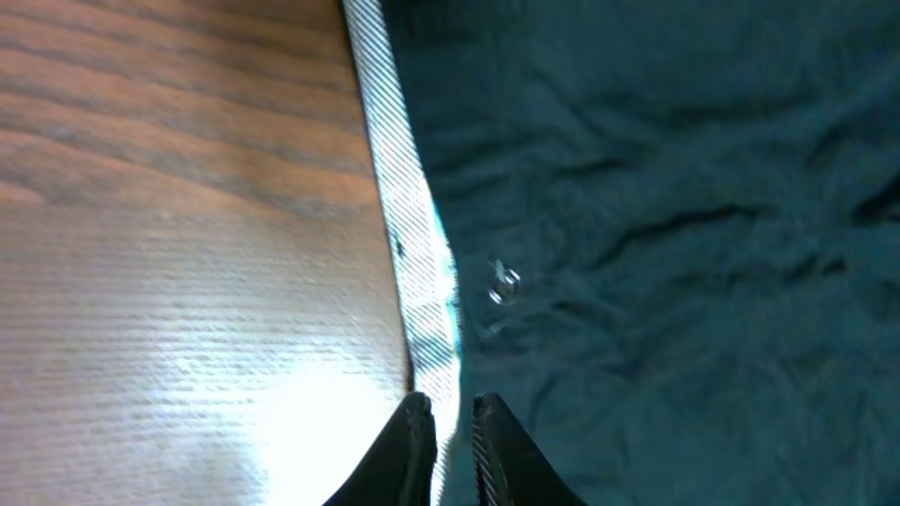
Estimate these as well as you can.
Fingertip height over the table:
10.3 cm
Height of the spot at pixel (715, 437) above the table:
2.5 cm
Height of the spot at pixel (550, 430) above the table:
1.6 cm
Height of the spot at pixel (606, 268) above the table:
1.6 cm
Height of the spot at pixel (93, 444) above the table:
0.0 cm
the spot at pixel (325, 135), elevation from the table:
0.0 cm
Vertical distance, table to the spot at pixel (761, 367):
2.6 cm
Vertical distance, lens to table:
18.4 cm
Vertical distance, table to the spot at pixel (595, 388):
1.9 cm
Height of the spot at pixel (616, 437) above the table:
1.9 cm
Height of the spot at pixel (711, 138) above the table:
1.8 cm
